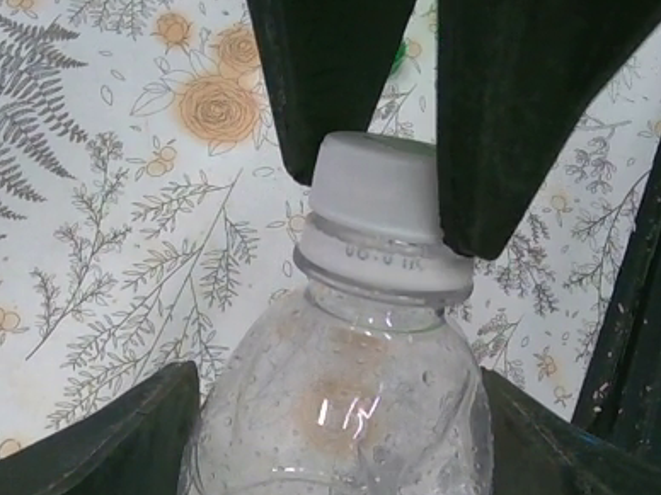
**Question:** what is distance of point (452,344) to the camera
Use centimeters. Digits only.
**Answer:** 11.3

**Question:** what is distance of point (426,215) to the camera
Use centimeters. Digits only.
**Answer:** 10.2

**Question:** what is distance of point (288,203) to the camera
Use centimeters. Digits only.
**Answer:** 34.8

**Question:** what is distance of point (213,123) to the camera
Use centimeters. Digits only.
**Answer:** 35.9

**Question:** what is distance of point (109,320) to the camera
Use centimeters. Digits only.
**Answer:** 31.0

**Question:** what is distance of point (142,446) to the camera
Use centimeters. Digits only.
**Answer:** 10.7

